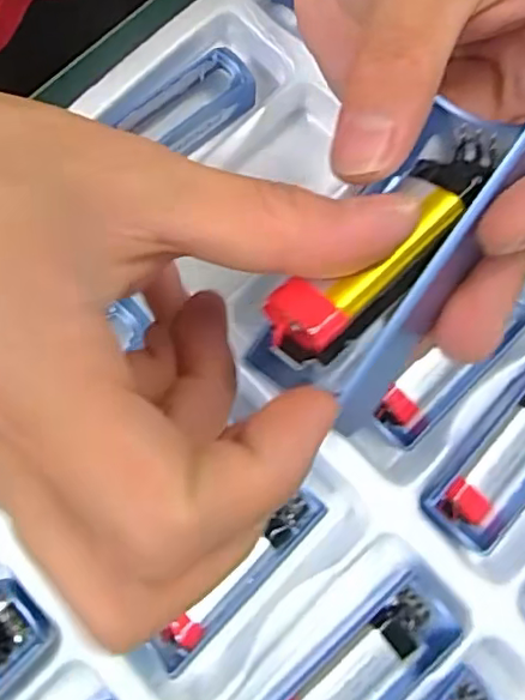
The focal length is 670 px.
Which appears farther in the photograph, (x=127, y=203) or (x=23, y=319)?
(x=127, y=203)

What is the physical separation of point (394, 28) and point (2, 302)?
0.107 meters

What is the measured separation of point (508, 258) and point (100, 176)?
0.097 metres

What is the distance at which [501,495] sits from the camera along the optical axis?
0.920 ft

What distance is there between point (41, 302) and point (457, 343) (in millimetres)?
99

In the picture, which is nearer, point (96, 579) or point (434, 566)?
point (96, 579)

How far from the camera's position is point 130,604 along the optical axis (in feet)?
0.430

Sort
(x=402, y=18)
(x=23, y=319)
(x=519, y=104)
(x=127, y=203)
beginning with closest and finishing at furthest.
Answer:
(x=23, y=319)
(x=127, y=203)
(x=402, y=18)
(x=519, y=104)

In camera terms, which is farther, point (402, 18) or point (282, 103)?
point (282, 103)

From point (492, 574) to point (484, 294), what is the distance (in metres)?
0.152

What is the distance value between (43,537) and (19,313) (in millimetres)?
46

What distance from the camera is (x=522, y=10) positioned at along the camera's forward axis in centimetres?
16.4

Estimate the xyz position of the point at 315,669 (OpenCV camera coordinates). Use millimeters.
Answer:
(17, 113, 265)

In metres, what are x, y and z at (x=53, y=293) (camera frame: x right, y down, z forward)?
(-0.036, -0.010, 0.112)

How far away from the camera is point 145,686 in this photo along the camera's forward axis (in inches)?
9.94

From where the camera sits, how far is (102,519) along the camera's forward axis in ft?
0.373

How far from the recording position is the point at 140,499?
0.366 ft

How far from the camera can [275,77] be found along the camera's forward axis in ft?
0.968

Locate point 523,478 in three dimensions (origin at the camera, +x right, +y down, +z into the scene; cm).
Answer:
(9.7, 4.7, 28.1)

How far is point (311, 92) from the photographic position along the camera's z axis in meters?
0.290

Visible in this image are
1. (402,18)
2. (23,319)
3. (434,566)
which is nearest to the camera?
(23,319)

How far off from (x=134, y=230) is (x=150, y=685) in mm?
191

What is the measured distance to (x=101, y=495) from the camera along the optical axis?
0.112 m
